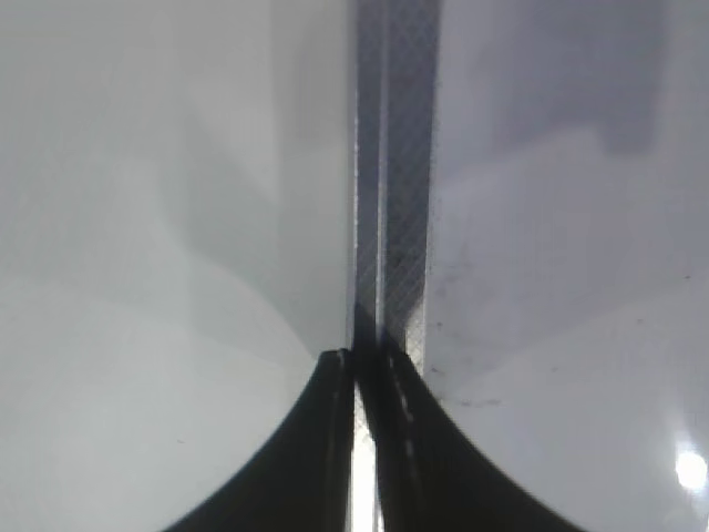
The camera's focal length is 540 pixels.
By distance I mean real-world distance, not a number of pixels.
The distance from point (154, 270) to point (285, 279) is three centimetres.
In this image, the depth of point (181, 214) is roughly twelve centimetres.
In this image, the depth of point (643, 382) is roughly fourteen centimetres.
Point (576, 239) sits thirteen centimetres from the camera.
The z-distance from the camera to point (6, 408) is thirteen centimetres.
From point (6, 408) to point (643, 382) it is sixteen centimetres.
